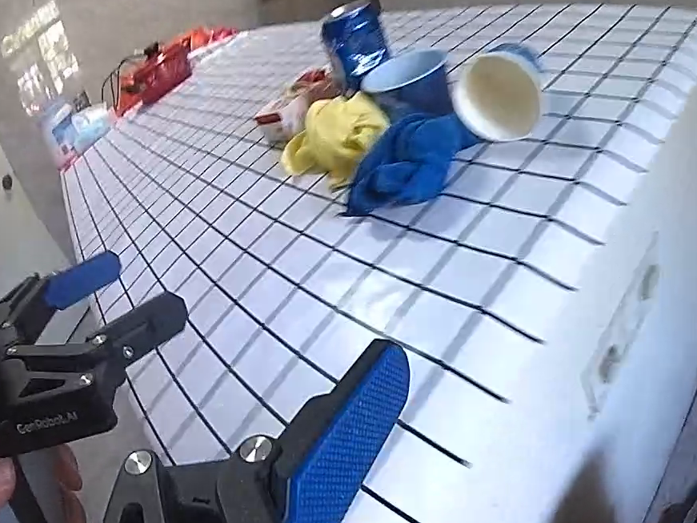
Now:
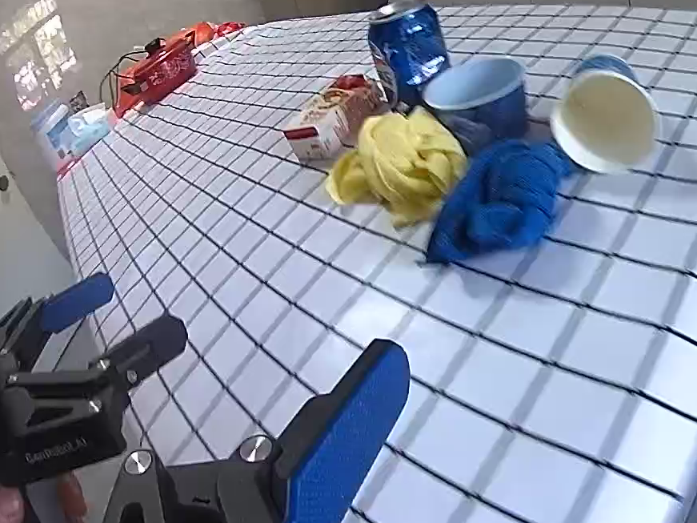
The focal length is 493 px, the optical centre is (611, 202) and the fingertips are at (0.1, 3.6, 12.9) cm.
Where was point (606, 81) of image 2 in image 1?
[495, 60]
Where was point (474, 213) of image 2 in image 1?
[379, 169]
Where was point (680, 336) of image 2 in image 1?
[529, 267]
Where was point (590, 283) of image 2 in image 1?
[467, 227]
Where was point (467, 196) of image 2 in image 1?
[378, 158]
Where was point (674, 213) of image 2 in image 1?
[552, 171]
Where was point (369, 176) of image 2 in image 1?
[313, 149]
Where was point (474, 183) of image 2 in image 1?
[385, 147]
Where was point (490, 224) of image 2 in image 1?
[387, 176]
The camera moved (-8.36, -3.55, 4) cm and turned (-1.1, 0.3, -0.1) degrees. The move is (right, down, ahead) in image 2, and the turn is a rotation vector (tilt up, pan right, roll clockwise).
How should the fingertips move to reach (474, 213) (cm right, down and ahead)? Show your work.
In image 1: (379, 169)
Lens distortion: too large to triangulate
Depth by eye ≈ 27.3 cm
Right of the camera ≈ -7.8 cm
Down from the camera ≈ 0.6 cm
From the fingertips = (right, down, depth) - fingertips = (-7.8, 0.6, 27.3) - (0.1, 3.6, 12.9) = (-7.9, -3.0, 14.4) cm
If I closed now, would that point be between the fingertips? no
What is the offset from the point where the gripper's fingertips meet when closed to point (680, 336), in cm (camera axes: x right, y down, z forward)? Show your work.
In image 1: (529, 267)
Lens distortion: small
Without the rotation = (529, 267) rotated by (1.1, -0.3, 0.1) degrees = (526, 257)
Shift in x = 526 - 680 = -154 px
Pixels from centre = 526 - 611 = -85 px
Depth = (focal length * move right - pixels from centre * move ahead) / shift = (493 * (-8.36) - (-85) * 4) / (-154) = (-4121.48 - (-340)) / (-154) = -3781.48 / (-154) = 24.6 cm
Right of the camera ≈ 3.6 cm
Down from the camera ≈ 6.9 cm
From the fingertips = (right, down, depth) - fingertips = (3.6, 6.9, 24.6) - (0.1, 3.6, 12.9) = (3.5, 3.3, 11.7) cm
If I closed now, would that point be between the fingertips? no
